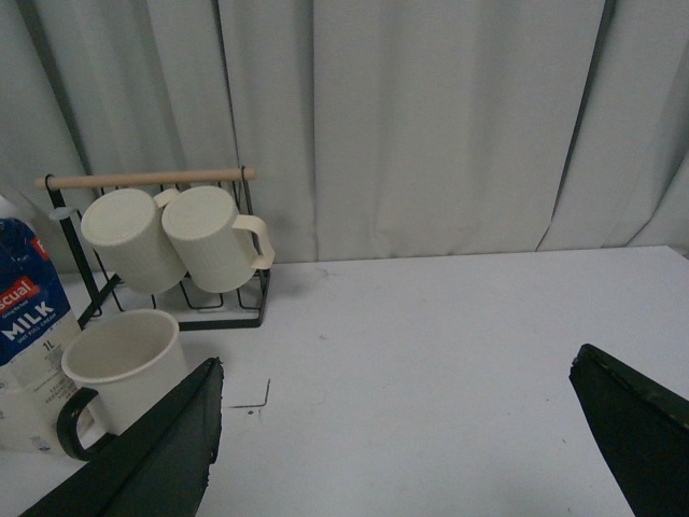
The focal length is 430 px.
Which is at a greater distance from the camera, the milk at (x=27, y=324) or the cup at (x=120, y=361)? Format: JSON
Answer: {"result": "cup"}
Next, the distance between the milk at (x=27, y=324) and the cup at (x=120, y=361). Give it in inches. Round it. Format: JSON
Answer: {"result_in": 4}
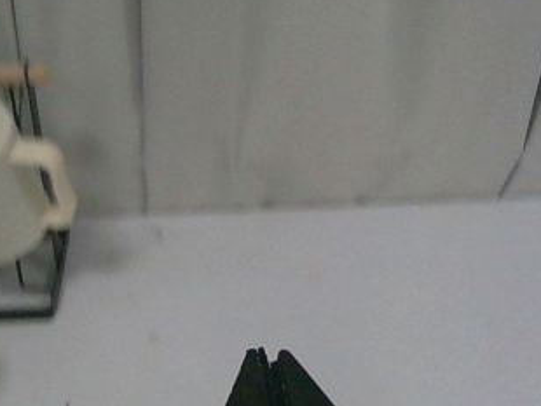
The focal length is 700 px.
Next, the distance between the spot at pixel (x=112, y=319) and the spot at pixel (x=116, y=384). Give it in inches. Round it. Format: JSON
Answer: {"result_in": 3}
